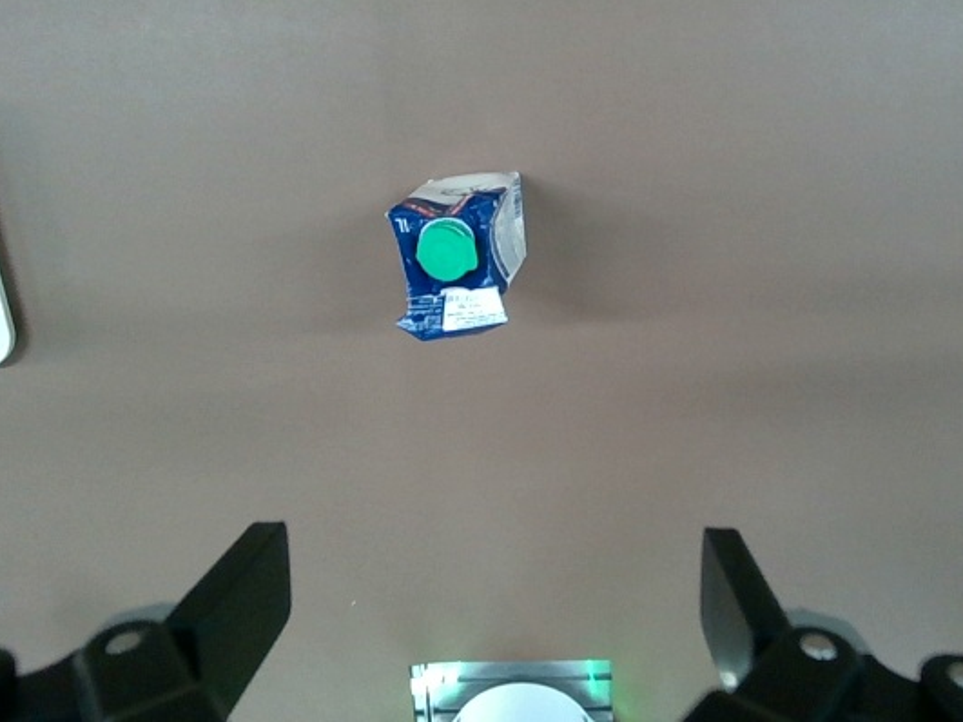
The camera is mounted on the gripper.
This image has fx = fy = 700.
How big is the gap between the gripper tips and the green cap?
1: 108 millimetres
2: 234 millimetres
2

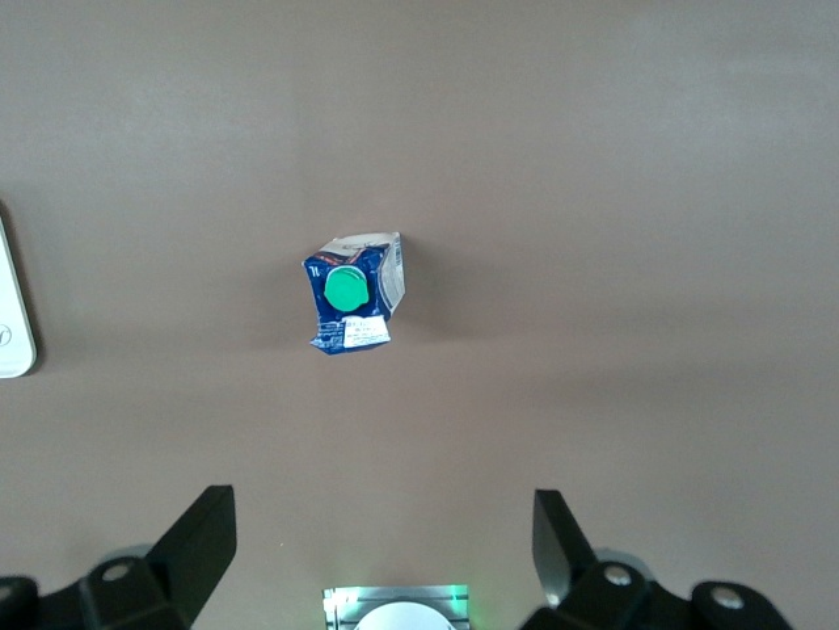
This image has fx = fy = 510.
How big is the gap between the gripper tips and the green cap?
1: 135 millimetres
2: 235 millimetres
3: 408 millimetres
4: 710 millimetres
2

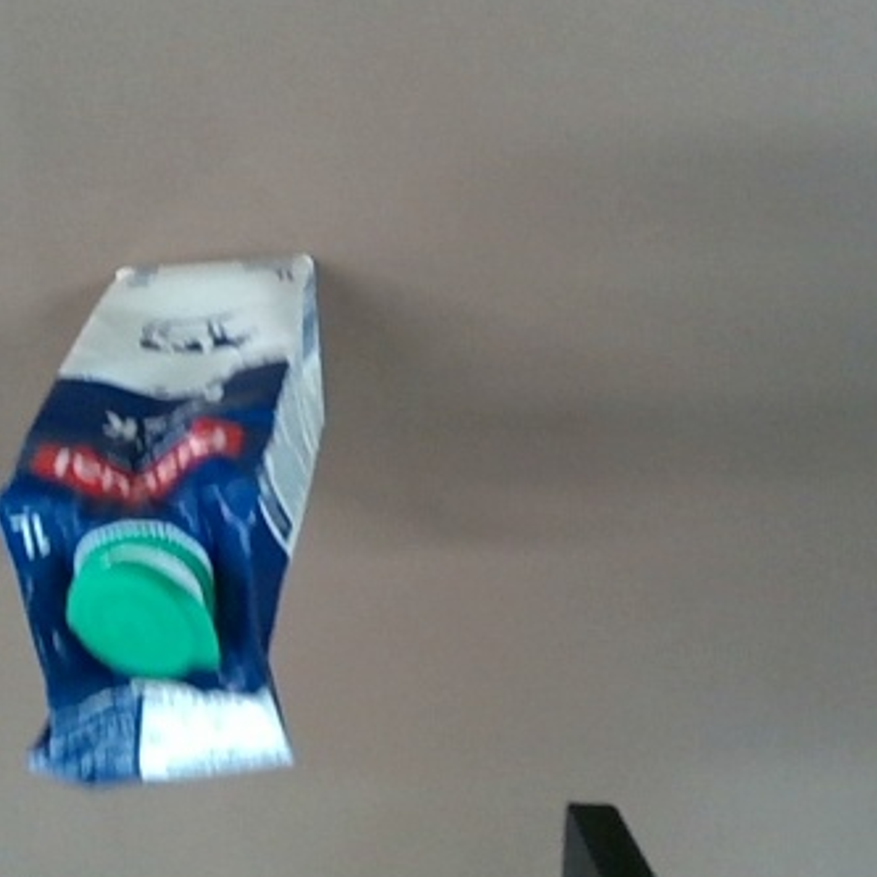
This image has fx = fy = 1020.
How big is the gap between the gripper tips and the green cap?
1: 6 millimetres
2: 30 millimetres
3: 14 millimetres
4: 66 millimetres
4

